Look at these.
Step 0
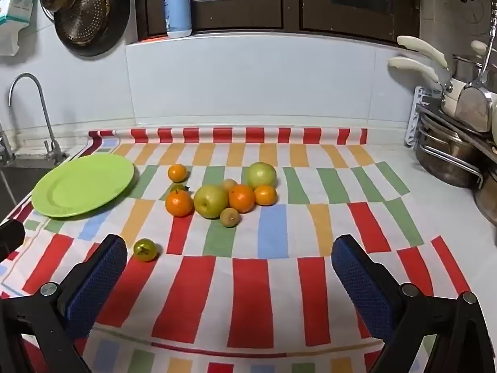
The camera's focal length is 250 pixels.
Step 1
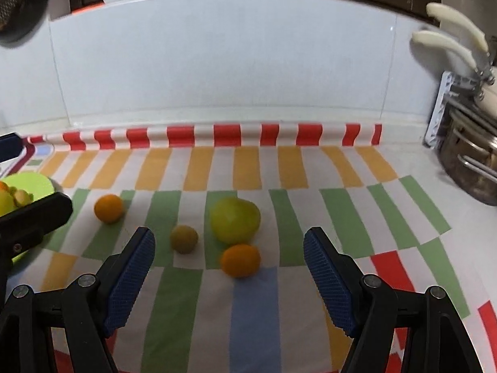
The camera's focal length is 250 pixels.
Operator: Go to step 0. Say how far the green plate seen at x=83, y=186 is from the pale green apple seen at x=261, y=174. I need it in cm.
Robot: 34.1 cm.
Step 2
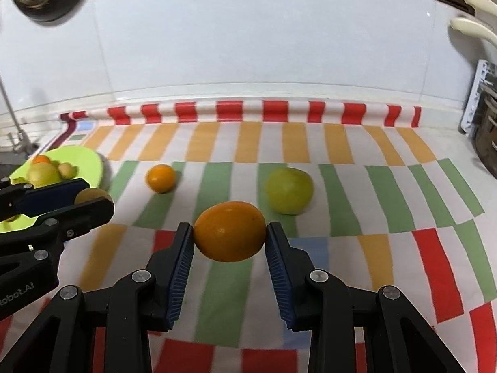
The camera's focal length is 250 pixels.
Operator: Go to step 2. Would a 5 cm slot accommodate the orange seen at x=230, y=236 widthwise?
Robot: Yes.
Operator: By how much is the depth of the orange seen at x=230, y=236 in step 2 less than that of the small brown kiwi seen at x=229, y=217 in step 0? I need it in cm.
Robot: 22.8 cm.
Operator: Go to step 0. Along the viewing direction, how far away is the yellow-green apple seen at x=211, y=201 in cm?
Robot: 34.3 cm.
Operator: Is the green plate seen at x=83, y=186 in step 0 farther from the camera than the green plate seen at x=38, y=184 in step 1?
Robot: Yes.
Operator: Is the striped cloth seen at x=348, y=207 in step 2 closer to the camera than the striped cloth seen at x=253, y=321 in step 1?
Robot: No.
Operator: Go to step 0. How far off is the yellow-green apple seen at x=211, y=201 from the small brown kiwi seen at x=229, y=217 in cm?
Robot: 3.3 cm.
